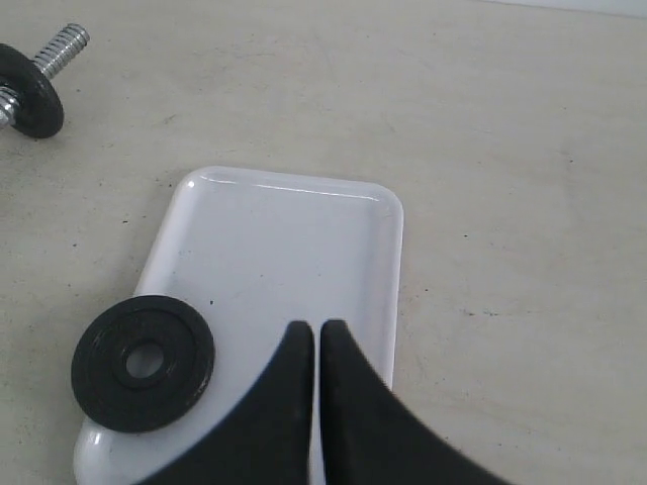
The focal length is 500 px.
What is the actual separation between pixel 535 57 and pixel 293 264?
1.104 feet

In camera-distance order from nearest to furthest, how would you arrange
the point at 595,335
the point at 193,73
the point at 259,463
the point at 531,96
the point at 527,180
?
1. the point at 259,463
2. the point at 595,335
3. the point at 527,180
4. the point at 531,96
5. the point at 193,73

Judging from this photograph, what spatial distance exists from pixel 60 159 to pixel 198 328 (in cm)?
23.4

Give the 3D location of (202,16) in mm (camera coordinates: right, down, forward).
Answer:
(-136, -234, 574)

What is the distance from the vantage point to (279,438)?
0.070 meters

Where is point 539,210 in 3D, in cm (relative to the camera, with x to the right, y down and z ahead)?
(18.1, -0.9, 41.7)

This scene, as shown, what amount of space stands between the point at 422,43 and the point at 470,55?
0.171ft

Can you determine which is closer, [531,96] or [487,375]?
[487,375]

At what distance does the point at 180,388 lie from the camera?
0.335 metres

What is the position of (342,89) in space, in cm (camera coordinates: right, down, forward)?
(2.0, -13.3, 50.2)

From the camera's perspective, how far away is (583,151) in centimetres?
44.8

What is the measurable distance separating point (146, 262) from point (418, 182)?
23.9 centimetres

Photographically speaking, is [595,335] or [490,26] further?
[490,26]

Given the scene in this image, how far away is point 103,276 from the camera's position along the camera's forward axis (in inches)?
15.79

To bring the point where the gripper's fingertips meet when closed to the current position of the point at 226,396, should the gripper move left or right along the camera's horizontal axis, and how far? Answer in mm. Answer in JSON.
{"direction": "left", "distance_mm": 65}

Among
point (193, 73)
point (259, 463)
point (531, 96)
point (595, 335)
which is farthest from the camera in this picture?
point (193, 73)

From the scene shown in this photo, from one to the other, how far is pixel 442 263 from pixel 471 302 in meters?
0.038

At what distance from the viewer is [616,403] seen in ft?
1.097

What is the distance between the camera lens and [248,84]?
512 millimetres

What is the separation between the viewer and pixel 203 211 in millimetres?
428

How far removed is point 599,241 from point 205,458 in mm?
409

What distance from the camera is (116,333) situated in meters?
0.351

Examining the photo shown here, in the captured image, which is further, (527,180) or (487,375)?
(527,180)

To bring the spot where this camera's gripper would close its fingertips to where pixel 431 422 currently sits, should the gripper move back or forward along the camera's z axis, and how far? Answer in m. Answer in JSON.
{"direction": "forward", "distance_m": 0.211}

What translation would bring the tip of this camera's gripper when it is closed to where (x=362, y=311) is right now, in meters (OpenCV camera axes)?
(0.031, 0.036, 0.254)

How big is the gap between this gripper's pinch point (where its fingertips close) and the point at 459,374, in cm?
25.8

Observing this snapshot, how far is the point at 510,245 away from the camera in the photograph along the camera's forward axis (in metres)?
0.401
